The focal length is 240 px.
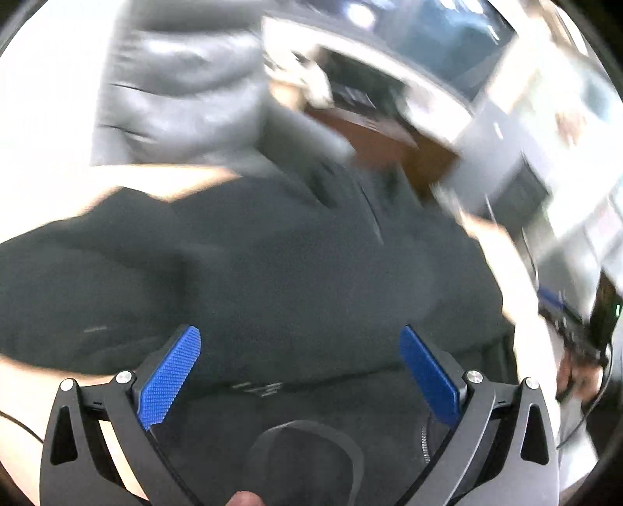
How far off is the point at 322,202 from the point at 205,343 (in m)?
0.235

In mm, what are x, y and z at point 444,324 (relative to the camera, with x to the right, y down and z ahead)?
(197, 91, 284)

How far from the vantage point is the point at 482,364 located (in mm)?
263

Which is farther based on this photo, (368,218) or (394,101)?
(394,101)

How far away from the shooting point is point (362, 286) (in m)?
0.278

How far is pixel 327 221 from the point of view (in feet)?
1.034

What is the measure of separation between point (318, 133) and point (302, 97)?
0.432 metres

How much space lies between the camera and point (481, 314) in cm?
31.3

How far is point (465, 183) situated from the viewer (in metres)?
1.594

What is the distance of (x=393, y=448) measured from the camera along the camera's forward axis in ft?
0.562

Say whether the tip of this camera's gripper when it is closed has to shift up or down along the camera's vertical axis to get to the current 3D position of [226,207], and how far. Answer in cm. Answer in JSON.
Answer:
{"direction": "up", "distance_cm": 9.7}

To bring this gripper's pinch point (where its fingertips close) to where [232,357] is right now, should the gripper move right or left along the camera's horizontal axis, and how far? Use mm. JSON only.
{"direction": "left", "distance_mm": 60}

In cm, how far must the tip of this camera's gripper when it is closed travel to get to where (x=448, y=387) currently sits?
8.5

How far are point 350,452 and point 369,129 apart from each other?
1290mm

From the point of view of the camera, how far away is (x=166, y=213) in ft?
0.810

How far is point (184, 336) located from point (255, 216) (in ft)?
0.674

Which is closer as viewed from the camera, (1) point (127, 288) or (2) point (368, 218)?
(1) point (127, 288)

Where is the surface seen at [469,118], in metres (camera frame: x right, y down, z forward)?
(1.436, -1.211, 1.442)

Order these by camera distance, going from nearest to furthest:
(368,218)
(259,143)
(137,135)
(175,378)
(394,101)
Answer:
(175,378)
(368,218)
(137,135)
(259,143)
(394,101)

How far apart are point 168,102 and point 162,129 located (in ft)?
0.308

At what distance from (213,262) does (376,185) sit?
11.96 inches

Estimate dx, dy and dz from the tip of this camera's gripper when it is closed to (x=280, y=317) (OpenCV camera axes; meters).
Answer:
(-0.020, 0.021, 0.096)

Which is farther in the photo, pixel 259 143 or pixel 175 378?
pixel 259 143

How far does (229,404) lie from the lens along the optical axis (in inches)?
6.58

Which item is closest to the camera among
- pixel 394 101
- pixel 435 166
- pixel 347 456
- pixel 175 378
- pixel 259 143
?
pixel 175 378

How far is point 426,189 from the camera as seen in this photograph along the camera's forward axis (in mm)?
1611

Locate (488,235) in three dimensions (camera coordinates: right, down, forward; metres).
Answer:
(0.535, -0.067, 0.539)
